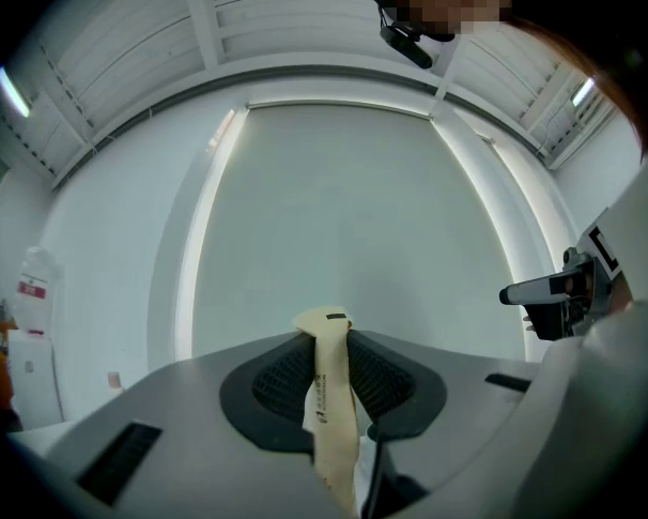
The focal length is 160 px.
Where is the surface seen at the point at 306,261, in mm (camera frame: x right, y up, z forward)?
(-63, -8, 573)

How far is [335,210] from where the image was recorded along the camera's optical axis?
652 mm

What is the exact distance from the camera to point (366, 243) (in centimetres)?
61.1

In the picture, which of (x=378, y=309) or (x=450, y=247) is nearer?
(x=378, y=309)

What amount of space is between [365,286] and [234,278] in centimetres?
46.2

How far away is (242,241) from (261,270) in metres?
0.14

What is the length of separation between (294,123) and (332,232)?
2.849 feet

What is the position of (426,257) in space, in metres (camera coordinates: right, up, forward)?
(0.431, 0.006, 0.613)

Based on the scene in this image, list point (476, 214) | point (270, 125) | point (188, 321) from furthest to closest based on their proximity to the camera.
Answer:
point (270, 125) > point (476, 214) > point (188, 321)

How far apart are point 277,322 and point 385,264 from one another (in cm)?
43.4

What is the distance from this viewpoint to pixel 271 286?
536mm

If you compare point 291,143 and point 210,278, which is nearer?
point 210,278

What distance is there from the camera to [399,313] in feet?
1.75

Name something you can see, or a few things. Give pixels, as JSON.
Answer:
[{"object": "toothbrush", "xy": [330, 409]}]

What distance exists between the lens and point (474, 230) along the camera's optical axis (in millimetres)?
695

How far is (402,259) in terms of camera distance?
601 millimetres

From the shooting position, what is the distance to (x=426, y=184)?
761mm

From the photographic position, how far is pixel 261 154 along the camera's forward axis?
0.75 meters
